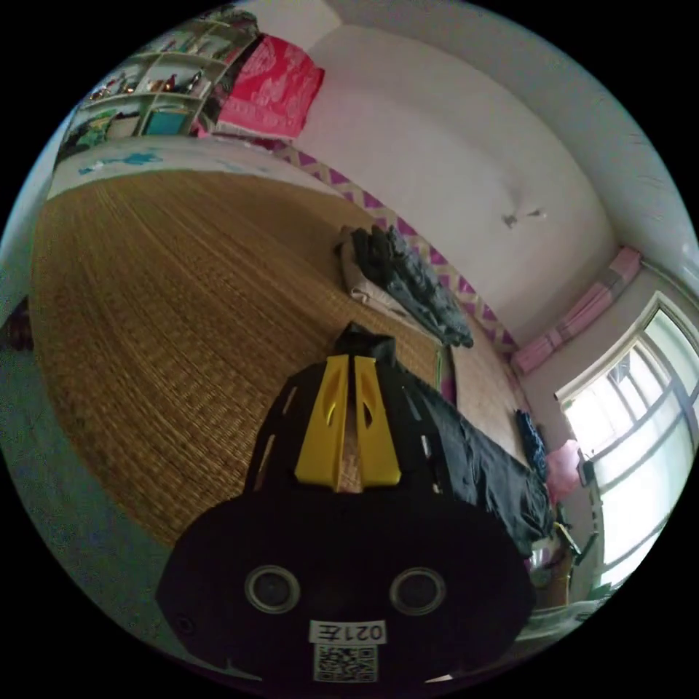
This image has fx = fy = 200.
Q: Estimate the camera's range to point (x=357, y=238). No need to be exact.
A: 51 centimetres
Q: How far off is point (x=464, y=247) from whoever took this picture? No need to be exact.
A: 143 centimetres
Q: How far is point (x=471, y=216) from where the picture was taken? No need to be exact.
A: 126 centimetres
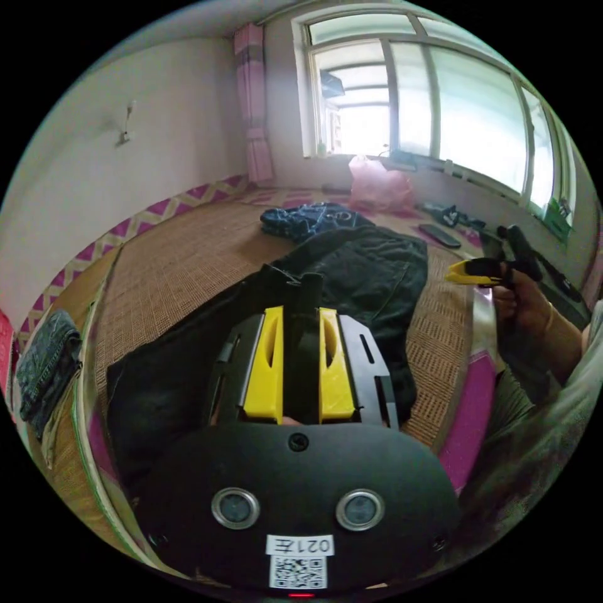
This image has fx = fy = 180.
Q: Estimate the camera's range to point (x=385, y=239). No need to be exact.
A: 42 centimetres
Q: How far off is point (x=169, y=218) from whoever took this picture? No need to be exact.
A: 110 centimetres
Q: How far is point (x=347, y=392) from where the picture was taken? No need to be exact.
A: 7 centimetres
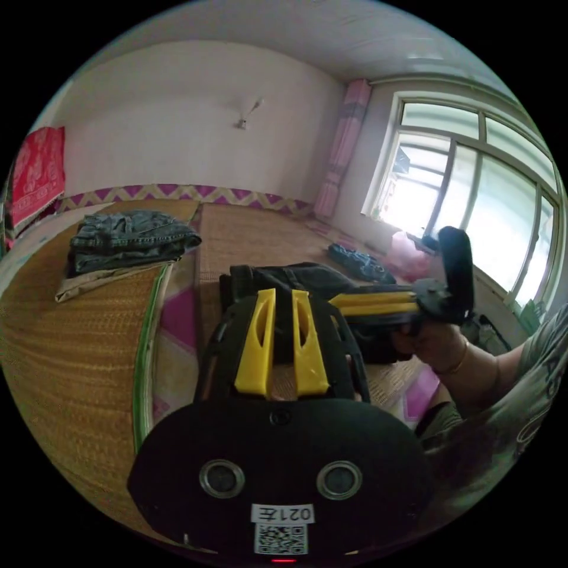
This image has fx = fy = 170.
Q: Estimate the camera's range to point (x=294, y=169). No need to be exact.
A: 151 centimetres
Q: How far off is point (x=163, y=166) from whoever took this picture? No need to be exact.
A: 99 centimetres
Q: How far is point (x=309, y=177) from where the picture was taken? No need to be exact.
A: 162 centimetres
